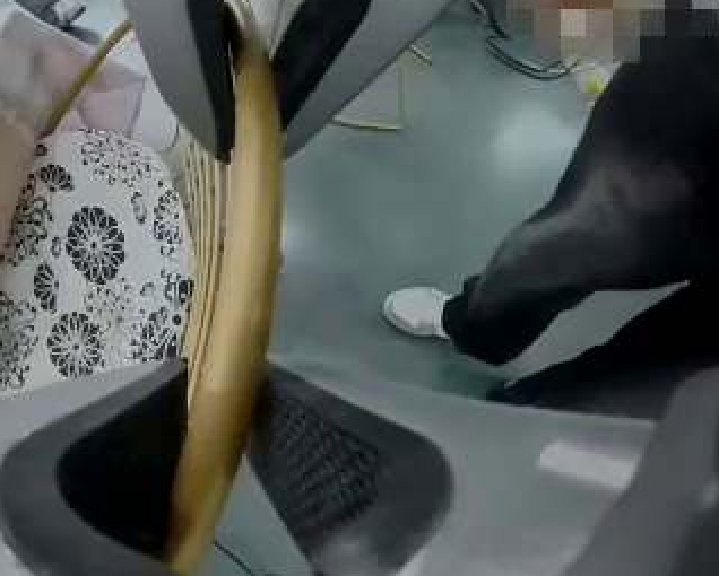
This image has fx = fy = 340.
1. In three-dimensional space, how far apart are pixel [236, 82] and pixel [157, 258], in mm?
296mm
2. How far does the camera sit from the point at [84, 267], in mm?
306mm
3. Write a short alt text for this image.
A gripper's jaws around a curved tan rod, with a person's legs nearby.
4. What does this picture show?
It shows a close view of a gripper at a curved tan rod beside a black-and-white floral surface, with a person in dark trousers to the right.
5. The point at [84, 267] and pixel [521, 199]: distance, in mm?
1056mm
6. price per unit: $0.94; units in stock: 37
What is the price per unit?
$0.94
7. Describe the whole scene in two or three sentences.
A gripper with grey and black jaws is positioned around a curved, golden-tan rod, next to a white surface with a black floral pattern. On the right, a person in black trousers and a white shoe is on a smooth grey-green floor. Some dark cables lie on the floor near the top, and a patch at the upper right is pixelated.
